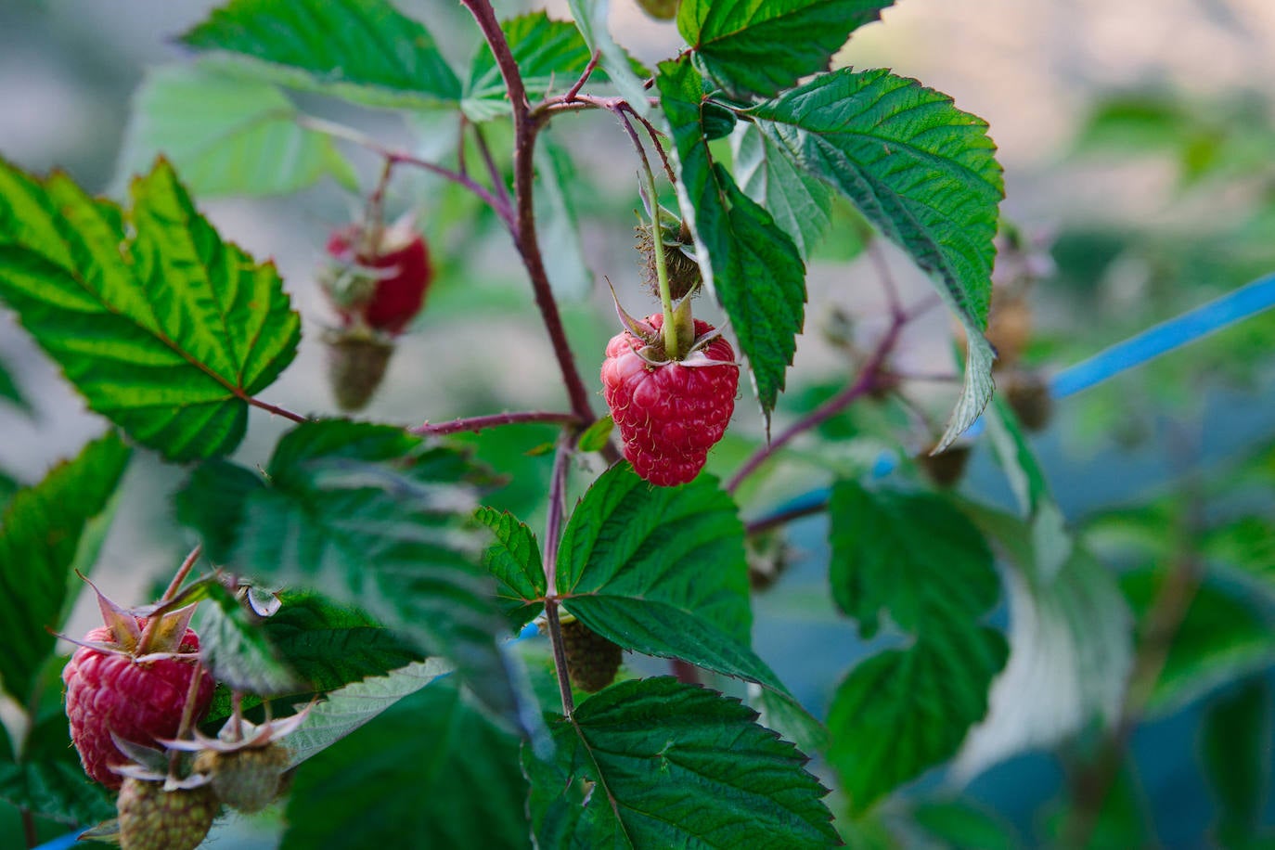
The camera is separated from the ripe red raspberry at column 130, row 691 by 191 mm.
The physical width of the ripe red raspberry at column 130, row 691 comes out to 18 mm.
The estimated distance from the ripe red raspberry at column 130, row 691 to the green serrated leaf at column 907, row 186 is 125 mm.
